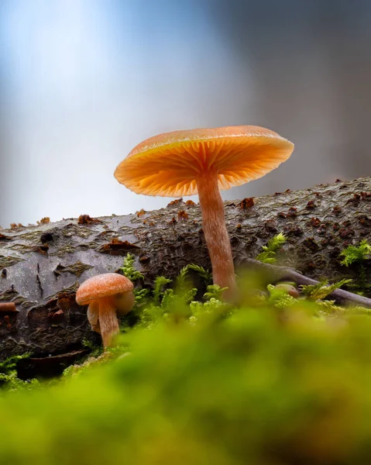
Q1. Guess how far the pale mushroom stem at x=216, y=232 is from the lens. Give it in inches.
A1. Maybe 4.2 in.

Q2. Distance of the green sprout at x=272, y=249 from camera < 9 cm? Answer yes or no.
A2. No

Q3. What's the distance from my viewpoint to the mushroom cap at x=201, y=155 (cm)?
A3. About 10.7 cm.

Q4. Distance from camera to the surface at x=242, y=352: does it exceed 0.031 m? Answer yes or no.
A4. Yes

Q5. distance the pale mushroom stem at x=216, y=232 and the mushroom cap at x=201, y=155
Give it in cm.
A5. I get 1.5 cm.

